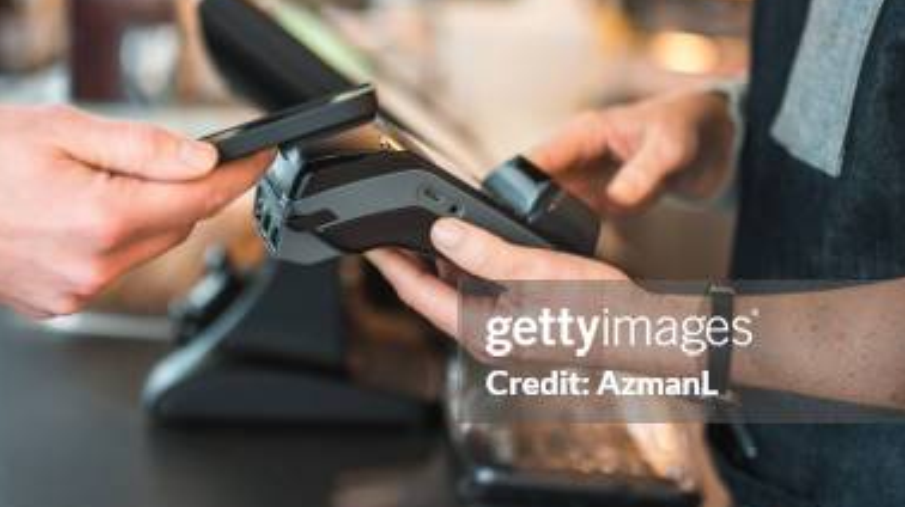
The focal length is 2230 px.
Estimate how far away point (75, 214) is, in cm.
101.7
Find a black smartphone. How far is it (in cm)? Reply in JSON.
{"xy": [298, 123], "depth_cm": 103.5}
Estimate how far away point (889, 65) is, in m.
1.13
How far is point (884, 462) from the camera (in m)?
1.13
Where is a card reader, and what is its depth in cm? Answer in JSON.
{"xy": [403, 199], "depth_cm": 105.0}
